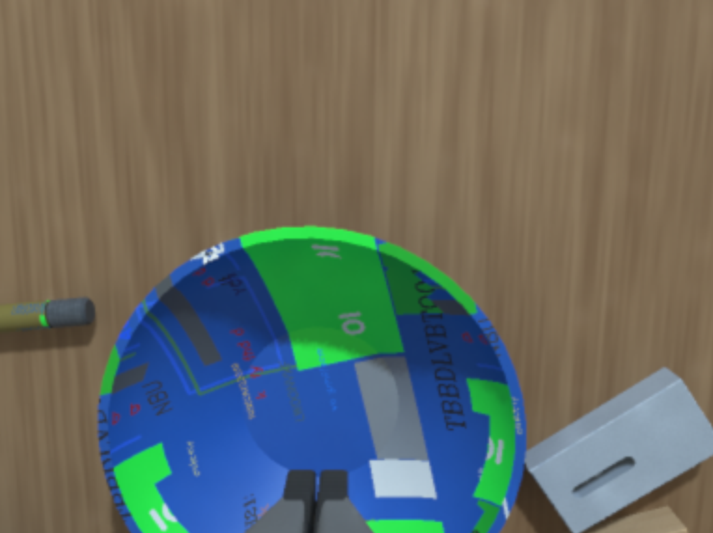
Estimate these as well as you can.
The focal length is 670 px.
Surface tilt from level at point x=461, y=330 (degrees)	50°
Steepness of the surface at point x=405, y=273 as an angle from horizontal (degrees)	53°
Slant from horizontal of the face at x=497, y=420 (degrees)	52°
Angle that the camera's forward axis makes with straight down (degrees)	9°
